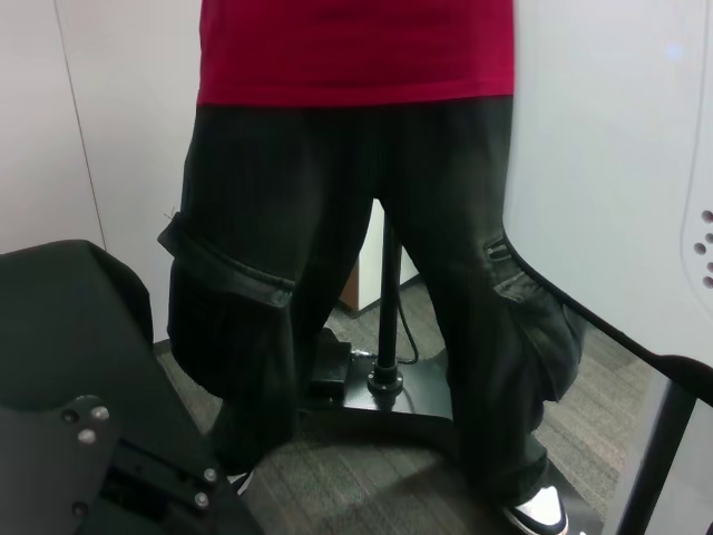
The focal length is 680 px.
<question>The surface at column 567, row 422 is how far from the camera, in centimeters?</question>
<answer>142.9 cm.</answer>
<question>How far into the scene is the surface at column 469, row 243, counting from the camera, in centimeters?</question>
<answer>80.2 cm.</answer>
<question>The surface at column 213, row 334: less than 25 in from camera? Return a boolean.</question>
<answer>False</answer>
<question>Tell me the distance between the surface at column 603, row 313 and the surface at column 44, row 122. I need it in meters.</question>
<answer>1.091 m.</answer>
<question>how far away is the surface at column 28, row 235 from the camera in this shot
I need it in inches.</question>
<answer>47.3 in.</answer>
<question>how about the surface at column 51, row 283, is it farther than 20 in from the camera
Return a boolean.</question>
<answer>True</answer>
